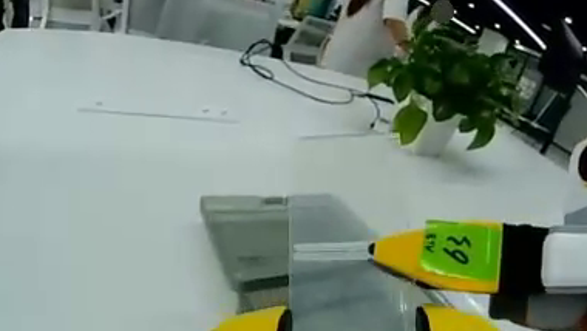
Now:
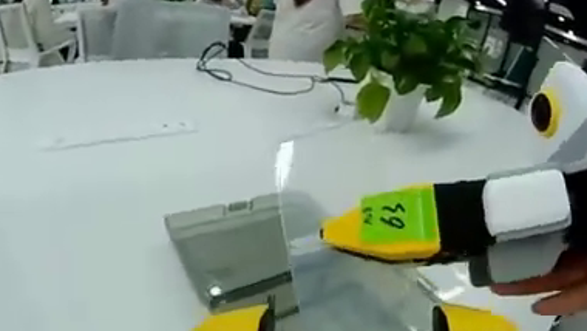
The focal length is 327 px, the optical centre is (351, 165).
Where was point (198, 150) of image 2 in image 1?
[236, 141]
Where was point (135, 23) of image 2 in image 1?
[183, 7]
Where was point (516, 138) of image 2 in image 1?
[541, 184]
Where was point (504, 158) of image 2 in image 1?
[525, 198]
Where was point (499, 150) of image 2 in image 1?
[523, 193]
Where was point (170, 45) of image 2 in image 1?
[214, 34]
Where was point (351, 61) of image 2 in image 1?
[394, 81]
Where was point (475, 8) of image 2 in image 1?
[513, 46]
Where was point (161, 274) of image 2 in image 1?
[188, 253]
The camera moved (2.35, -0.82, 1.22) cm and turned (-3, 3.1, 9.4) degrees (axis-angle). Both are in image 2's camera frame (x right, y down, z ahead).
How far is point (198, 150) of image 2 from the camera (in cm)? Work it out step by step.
Same point in image 1: (236, 141)
Lens distortion: too large to triangulate
Estimated depth ≈ 45.4 cm
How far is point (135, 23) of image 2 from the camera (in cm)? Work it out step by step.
Same point in image 1: (183, 7)
Lens distortion: too large to triangulate
Estimated depth ≈ 85.1 cm
